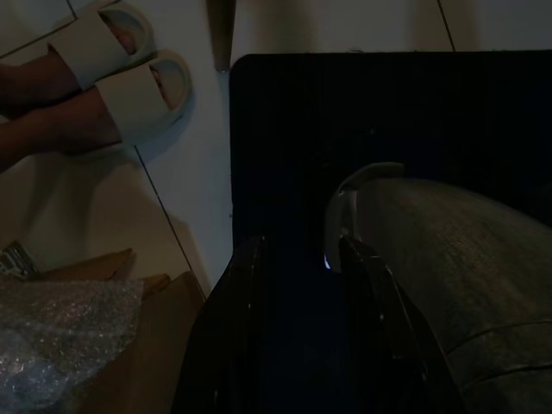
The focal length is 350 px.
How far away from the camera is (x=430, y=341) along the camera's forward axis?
0.229 ft

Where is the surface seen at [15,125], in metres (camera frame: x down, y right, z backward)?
(-0.105, -0.347, -0.465)

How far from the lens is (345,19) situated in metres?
0.623

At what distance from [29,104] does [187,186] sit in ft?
0.859

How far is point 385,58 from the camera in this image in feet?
2.044

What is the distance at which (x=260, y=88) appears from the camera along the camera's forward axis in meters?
0.617

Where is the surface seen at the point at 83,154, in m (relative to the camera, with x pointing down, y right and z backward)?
(-0.085, -0.332, -0.597)

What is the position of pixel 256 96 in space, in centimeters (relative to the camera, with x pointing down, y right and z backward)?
(-19.0, -3.8, -61.7)

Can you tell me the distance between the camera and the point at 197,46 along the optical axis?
600mm

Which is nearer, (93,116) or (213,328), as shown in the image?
(213,328)

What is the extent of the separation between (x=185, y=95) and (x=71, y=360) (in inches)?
16.37

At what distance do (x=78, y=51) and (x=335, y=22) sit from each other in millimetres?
423

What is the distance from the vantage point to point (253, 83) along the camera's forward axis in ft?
2.014

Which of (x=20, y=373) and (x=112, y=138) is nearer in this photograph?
(x=20, y=373)

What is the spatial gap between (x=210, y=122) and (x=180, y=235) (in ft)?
0.697

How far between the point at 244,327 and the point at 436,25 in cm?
72.4

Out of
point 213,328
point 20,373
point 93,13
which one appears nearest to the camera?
point 213,328

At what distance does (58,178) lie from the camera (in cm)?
64.0

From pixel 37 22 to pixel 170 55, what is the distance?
229 mm

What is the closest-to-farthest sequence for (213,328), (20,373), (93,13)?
(213,328) → (20,373) → (93,13)

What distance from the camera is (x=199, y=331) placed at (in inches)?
2.83

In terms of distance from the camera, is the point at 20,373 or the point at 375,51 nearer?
the point at 20,373

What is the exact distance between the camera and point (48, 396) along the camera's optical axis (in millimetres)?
324
